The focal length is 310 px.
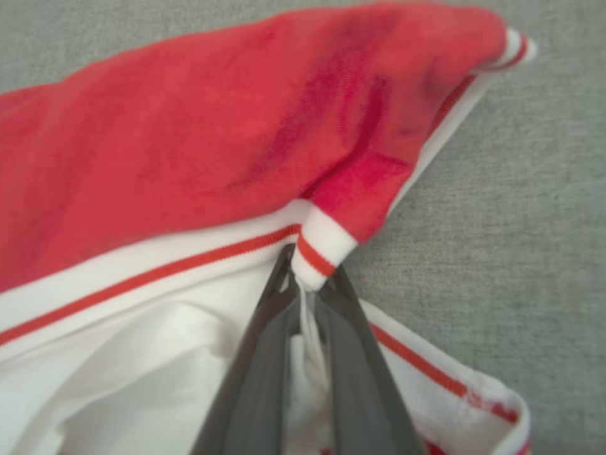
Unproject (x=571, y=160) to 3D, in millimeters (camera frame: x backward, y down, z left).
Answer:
(-85, -19, -74)

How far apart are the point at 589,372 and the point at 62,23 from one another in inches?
9.29

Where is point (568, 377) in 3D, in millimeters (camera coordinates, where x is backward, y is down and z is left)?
(-77, 38, -67)

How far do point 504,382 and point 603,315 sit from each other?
0.100 ft

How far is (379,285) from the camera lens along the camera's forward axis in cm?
8.9

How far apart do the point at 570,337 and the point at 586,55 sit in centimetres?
8.0

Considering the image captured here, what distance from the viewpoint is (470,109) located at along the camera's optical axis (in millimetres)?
91

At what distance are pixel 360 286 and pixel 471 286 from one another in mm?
30

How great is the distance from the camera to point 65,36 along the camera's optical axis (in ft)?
0.440

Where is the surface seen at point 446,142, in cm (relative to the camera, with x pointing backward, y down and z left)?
(-9.1, -2.5, -4.2)

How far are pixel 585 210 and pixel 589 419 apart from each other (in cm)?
5.3

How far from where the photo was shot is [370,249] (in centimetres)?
9.1

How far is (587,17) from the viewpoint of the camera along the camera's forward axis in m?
0.090

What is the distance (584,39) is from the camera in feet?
0.293

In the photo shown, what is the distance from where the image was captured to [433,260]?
88 millimetres

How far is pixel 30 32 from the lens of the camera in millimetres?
142

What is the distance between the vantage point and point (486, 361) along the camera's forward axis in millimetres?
82

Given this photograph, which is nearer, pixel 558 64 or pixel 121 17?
pixel 558 64

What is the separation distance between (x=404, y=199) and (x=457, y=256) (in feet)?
0.071

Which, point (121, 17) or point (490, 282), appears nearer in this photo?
point (490, 282)
